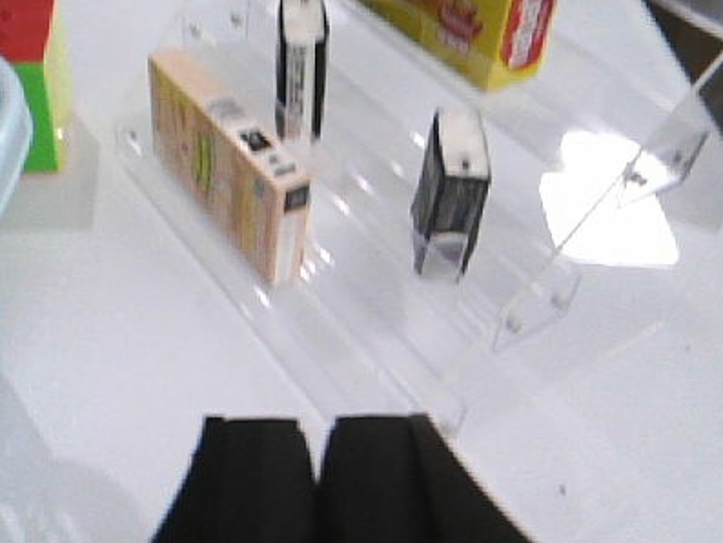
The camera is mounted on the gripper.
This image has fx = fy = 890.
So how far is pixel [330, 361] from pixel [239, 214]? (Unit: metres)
0.104 m

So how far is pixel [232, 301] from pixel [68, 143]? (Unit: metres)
0.188 m

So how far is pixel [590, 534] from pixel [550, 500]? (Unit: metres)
0.024 m

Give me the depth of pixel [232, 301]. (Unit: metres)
0.535 m

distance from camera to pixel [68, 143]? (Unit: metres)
0.618 m

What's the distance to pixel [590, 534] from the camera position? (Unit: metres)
0.460 m

